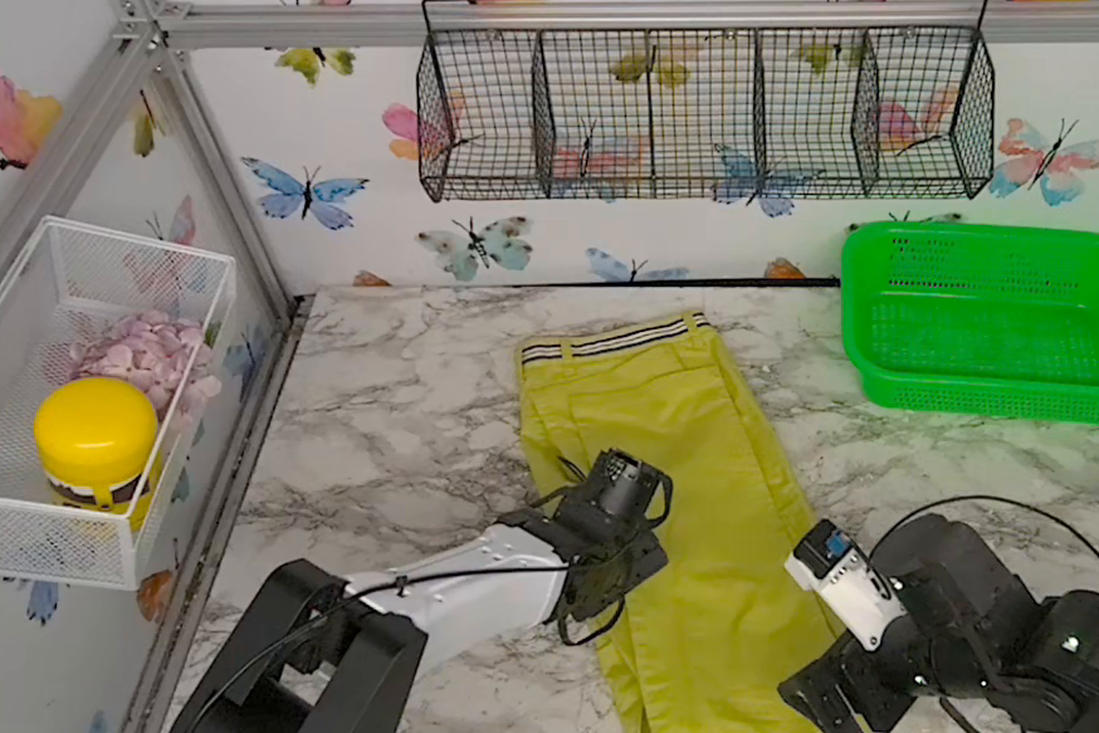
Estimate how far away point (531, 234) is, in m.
1.21
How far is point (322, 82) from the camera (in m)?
1.02
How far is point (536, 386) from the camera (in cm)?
111.3
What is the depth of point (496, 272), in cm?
125.4
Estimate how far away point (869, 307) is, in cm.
122.0
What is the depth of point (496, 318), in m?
1.22
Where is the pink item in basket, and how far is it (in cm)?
(164, 355), 70.1 cm
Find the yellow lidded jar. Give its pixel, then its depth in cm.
(93, 438), 64.3 cm
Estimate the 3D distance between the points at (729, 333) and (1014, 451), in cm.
37.3
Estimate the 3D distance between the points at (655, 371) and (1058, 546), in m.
0.49
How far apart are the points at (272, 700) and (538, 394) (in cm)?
63.0
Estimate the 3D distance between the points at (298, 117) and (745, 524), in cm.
66.6
